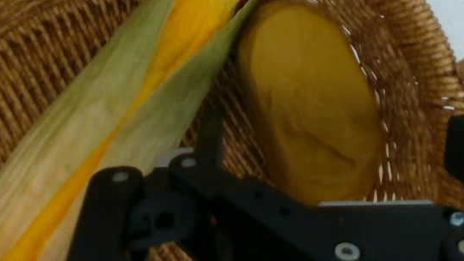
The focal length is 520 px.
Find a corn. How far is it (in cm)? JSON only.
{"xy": [127, 109], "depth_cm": 19.7}
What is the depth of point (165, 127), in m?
0.205
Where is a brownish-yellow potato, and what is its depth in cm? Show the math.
Pixel: (311, 103)
Edge pixels: (252, 122), (367, 83)
Size in pixels = √((367 − 252)² + (122 − 83)²) = 121 px
Real size ≈ 5.1 cm
Distance = focal length × real size ÷ size in pixels = 520 × 5.1 ÷ 121 = 21.9 cm
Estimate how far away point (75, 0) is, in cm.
25.0
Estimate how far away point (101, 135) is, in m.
0.193
